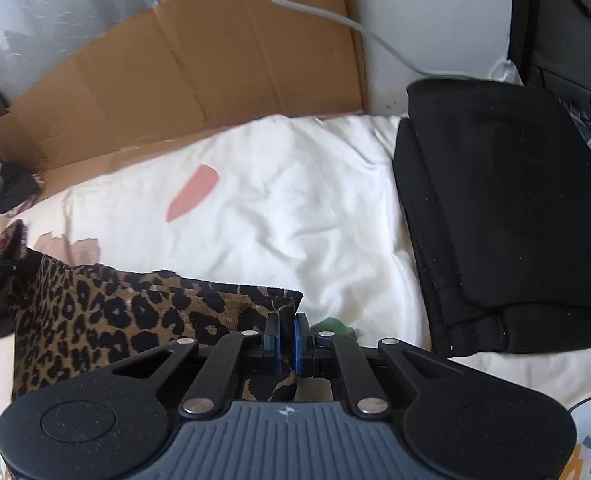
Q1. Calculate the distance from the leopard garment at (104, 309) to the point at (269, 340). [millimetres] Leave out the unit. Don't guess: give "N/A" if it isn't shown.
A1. 199

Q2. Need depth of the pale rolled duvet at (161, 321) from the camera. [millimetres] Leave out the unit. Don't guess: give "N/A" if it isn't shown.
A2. N/A

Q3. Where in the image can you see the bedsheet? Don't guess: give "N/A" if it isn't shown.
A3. (291, 202)

